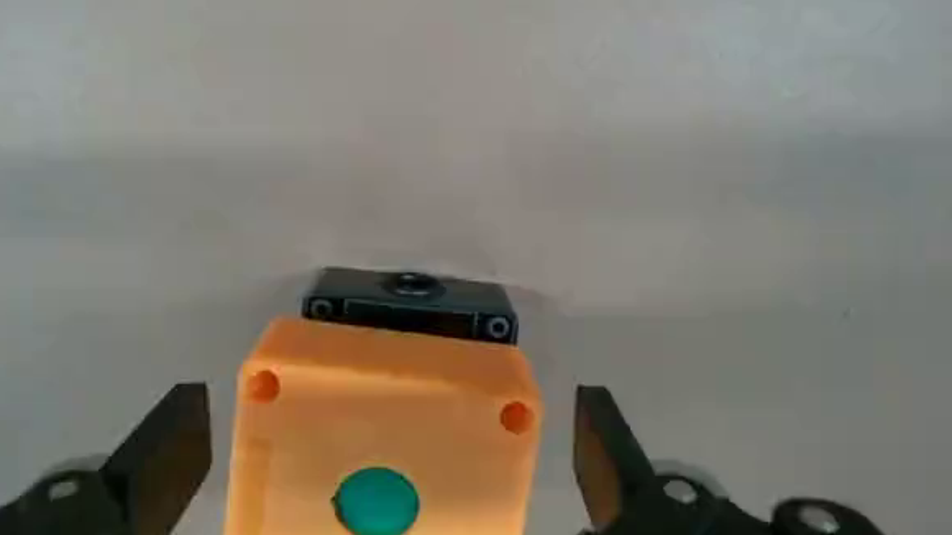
Input: Find the gripper-frame vertical offset from the pointing axis to the green button.
A: up: 2.7 cm
B: down: 2.7 cm
Output: B: down: 2.7 cm
Input: distance from camera to the orange button box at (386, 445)?
A: 15.5 cm
B: 23.5 cm
Output: A: 15.5 cm
Input: How much approach distance remains between the fingertips and the small black block?
A: 4.9 cm
B: 8.9 cm
Output: A: 4.9 cm
Input: Point the gripper at the orange button box: going by the camera picture, up or down?
A: down
B: up
Output: A: down
Input: Say the move that gets the fingers lined up with the small black block. I need it in cm.
Output: Right: 0.1 cm, up: 0.8 cm.
Input: Estimate the left/right move needed to align the gripper with the orange button box. I need it in cm.
Output: Left: 0.2 cm.
